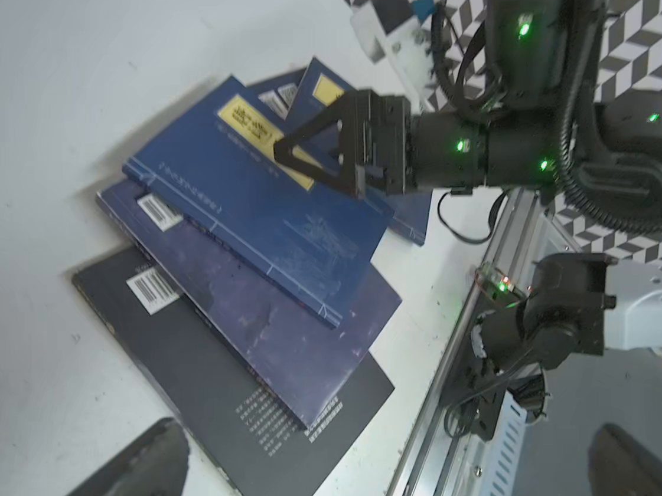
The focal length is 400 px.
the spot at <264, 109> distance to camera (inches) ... 15
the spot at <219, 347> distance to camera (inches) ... 11
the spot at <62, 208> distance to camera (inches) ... 12
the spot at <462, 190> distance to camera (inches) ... 12
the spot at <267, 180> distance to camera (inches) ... 13
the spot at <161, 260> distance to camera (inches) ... 11
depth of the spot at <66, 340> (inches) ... 11
